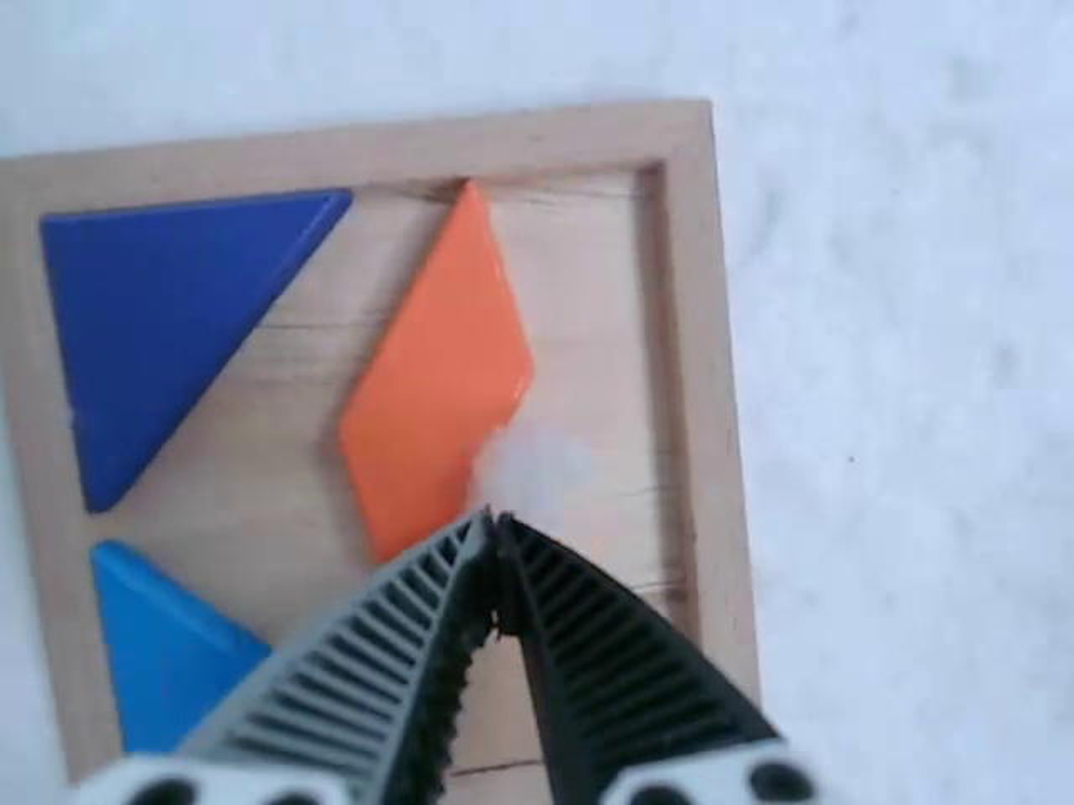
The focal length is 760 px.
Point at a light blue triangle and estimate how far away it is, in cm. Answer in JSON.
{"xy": [160, 644], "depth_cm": 12.9}
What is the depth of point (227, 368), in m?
0.132
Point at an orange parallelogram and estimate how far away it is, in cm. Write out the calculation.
Location: (432, 381)
Edge pixels: (377, 346), (511, 418)
Size in the image = √((511 − 377)² + (418 − 346)²) = 152 px
Actual size ≈ 2.7 cm
Distance from the camera = focal length × actual size ÷ size in the image = 760 × 2.7 ÷ 152 = 13.5 cm
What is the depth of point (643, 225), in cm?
13.8
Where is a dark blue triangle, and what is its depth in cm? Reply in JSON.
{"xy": [160, 311], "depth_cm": 12.5}
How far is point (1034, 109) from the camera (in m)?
0.147
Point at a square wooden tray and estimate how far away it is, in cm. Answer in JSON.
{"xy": [692, 334], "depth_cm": 13.9}
